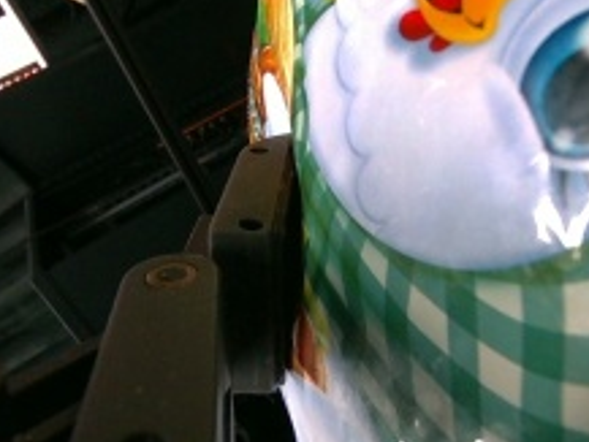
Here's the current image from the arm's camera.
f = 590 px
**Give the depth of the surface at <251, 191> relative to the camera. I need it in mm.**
Around 99 mm.

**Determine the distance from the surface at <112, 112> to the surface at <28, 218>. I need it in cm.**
Around 42 cm.

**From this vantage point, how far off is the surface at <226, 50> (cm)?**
Around 187 cm.

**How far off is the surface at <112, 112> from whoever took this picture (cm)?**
Around 185 cm.

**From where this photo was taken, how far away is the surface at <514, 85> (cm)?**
Around 6 cm.

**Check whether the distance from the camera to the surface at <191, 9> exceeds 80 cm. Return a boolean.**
True

